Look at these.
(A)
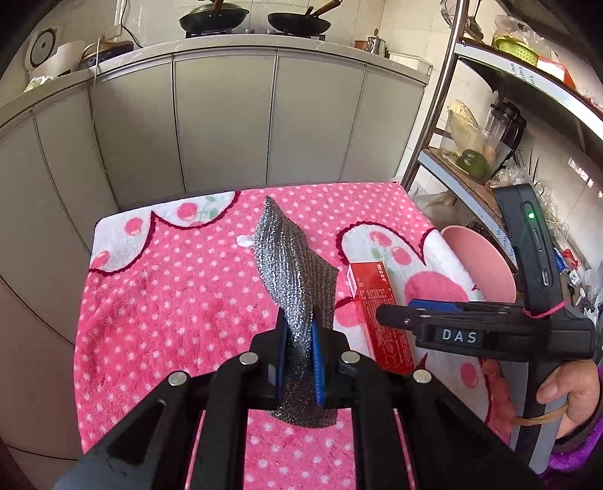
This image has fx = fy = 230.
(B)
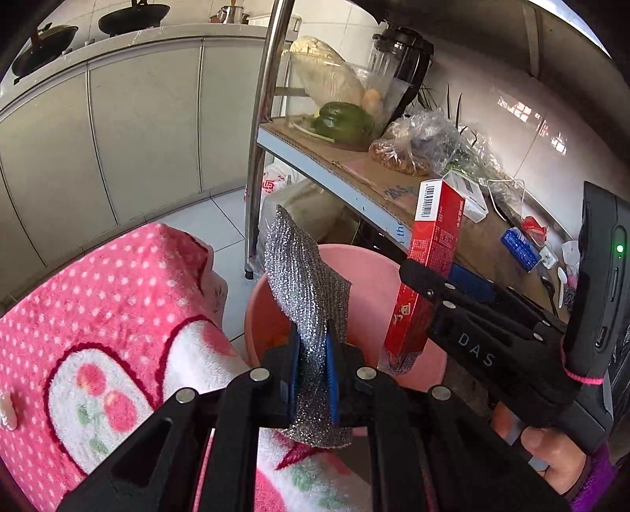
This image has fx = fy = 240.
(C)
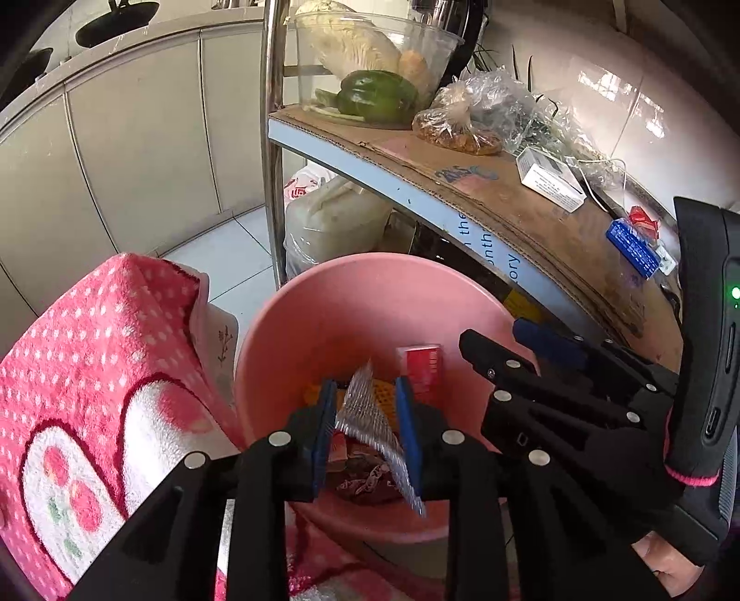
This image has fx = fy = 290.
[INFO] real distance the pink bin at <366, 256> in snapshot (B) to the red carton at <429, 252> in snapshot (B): 152mm
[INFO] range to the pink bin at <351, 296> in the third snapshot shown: 267mm
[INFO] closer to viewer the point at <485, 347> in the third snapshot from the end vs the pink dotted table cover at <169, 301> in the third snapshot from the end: the point at <485, 347> in the third snapshot from the end
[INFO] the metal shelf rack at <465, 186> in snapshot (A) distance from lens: 473mm
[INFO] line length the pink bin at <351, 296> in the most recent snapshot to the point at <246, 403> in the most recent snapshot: 143mm
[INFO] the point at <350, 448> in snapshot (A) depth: 141mm
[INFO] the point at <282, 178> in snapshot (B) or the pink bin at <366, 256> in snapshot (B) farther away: the point at <282, 178> in snapshot (B)
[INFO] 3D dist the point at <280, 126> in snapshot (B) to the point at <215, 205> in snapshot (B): 712mm
